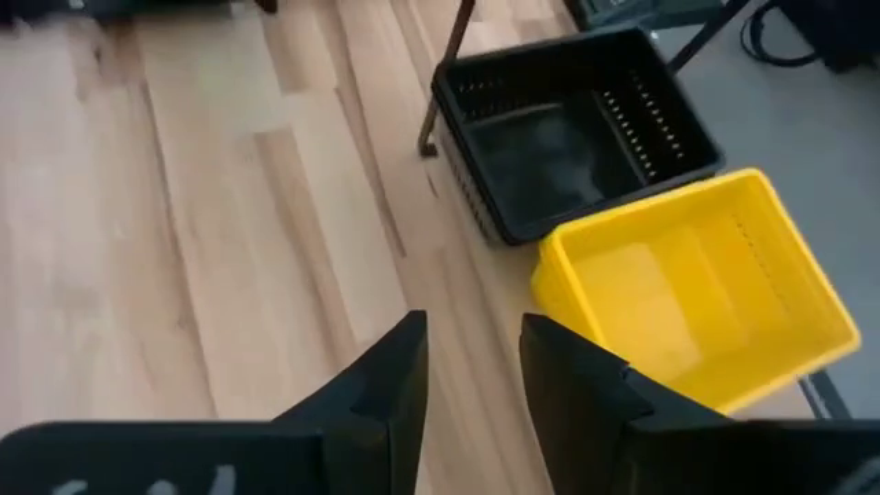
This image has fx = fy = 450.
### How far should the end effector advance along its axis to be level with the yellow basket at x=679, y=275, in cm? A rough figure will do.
22

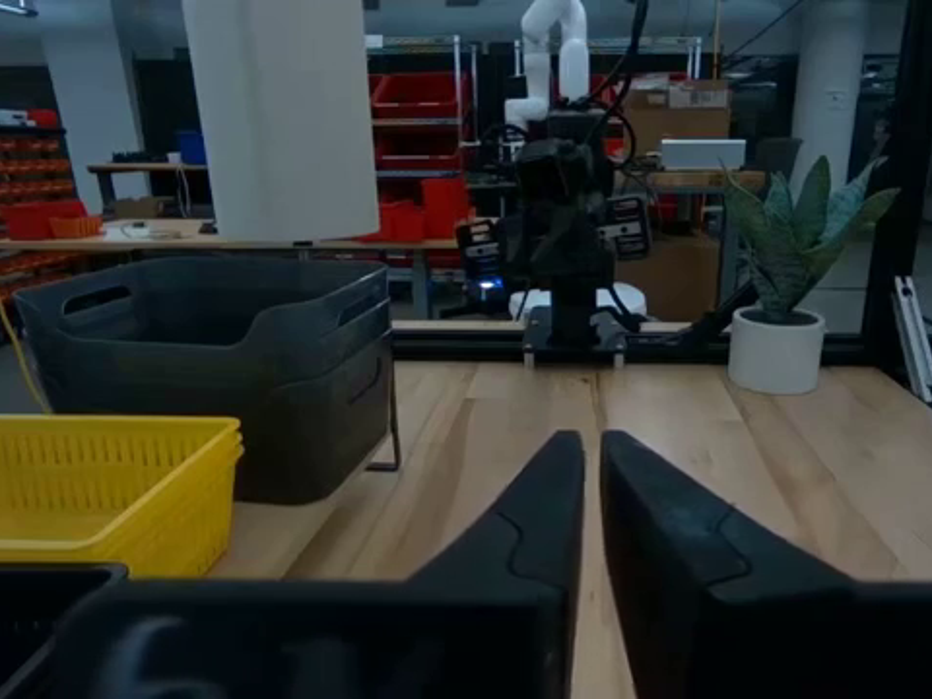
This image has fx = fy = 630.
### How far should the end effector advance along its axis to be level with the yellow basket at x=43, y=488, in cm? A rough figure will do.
20

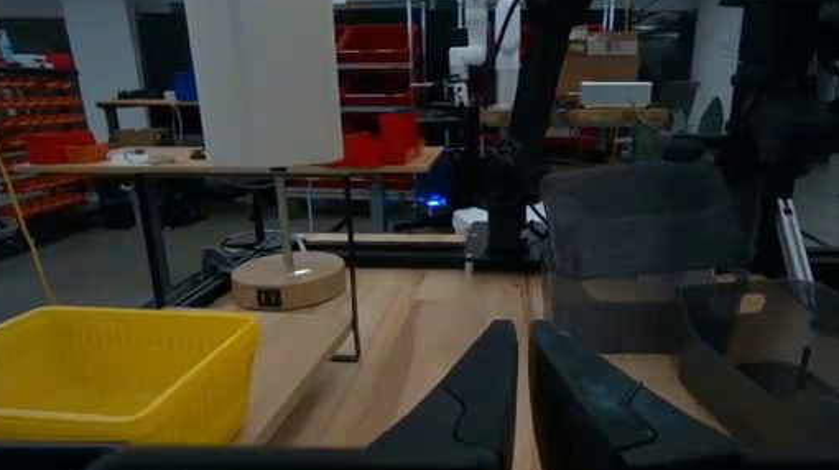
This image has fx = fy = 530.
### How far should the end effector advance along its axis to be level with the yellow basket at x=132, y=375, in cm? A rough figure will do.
20

